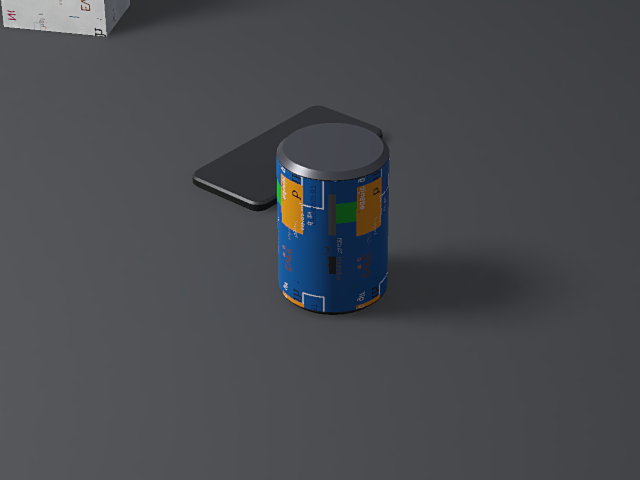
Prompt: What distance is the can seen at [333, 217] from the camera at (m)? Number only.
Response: 1.19

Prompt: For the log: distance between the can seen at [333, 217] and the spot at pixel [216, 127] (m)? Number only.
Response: 0.29

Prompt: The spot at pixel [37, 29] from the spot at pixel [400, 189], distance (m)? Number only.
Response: 0.41

